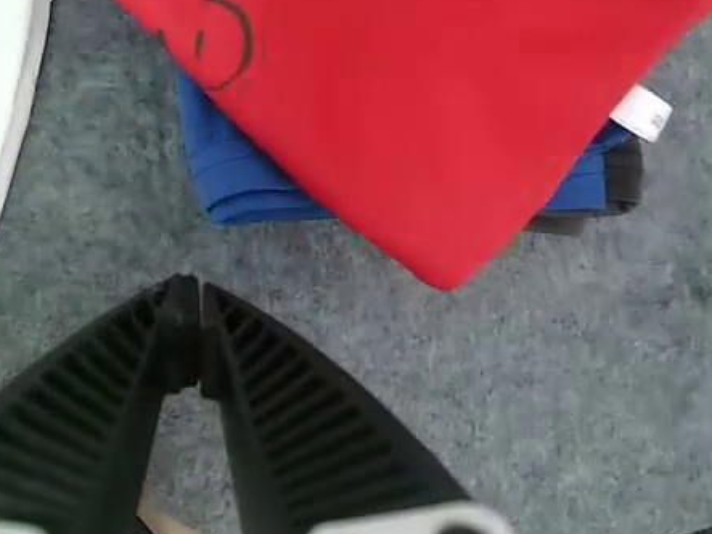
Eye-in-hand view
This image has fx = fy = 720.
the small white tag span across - 0.016 m.
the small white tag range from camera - 0.222 m.
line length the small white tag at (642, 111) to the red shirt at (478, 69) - 0.055 m.
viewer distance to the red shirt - 0.213 m.
